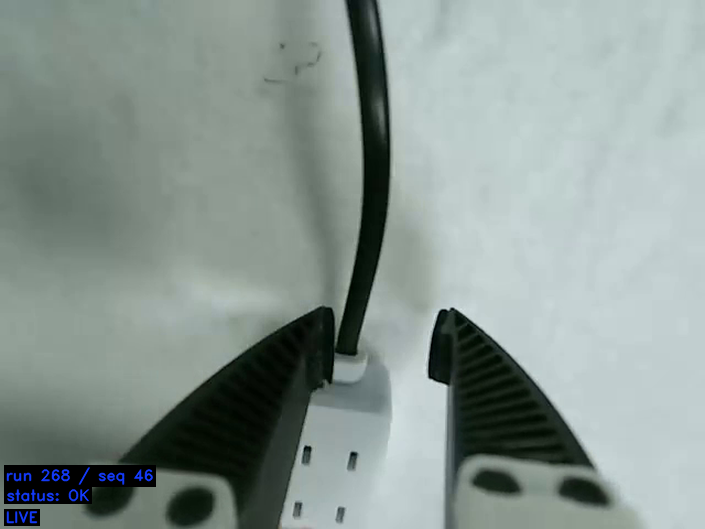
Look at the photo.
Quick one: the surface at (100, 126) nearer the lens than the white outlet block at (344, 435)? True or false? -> True
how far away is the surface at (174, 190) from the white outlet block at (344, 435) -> Approx. 8.1 cm
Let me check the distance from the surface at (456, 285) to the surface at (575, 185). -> Approx. 3.9 cm
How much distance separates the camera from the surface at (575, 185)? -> Approx. 12.5 cm
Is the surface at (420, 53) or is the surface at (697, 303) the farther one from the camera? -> The surface at (697, 303)
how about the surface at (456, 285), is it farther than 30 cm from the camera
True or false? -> False
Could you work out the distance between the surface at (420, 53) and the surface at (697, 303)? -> Approx. 10.4 cm
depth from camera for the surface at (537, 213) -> Approx. 12.8 cm
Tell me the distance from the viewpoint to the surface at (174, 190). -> Approx. 12.7 cm
